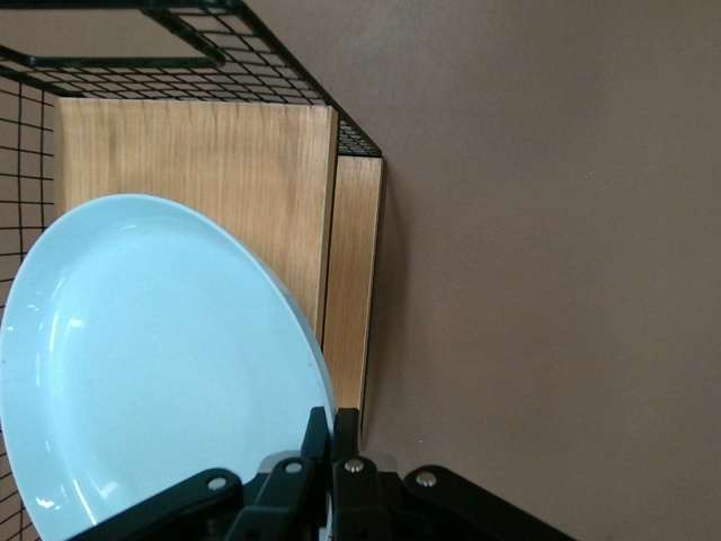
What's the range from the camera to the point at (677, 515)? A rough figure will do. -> 33 centimetres
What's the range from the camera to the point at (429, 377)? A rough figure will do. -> 36 centimetres
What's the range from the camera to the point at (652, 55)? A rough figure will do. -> 30 centimetres
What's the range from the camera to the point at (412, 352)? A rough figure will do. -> 36 centimetres
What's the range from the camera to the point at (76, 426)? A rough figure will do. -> 21 centimetres
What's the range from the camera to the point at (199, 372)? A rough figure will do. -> 19 centimetres
